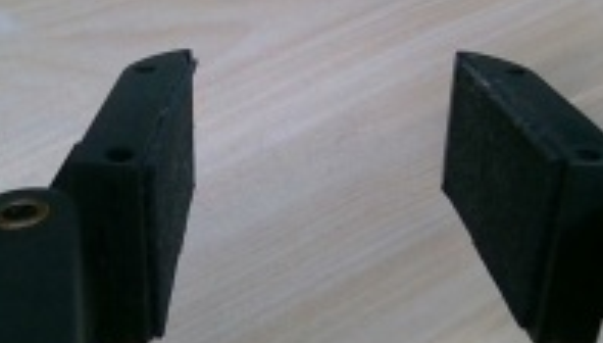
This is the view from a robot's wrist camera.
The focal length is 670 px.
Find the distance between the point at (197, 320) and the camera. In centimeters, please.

19.9 centimeters

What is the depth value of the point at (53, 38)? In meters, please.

0.234 meters

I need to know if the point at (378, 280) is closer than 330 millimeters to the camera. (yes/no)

Yes

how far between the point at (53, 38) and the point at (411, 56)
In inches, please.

5.5 inches

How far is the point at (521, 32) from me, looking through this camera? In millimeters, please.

290 millimeters

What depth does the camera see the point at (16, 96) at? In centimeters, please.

22.0 centimeters

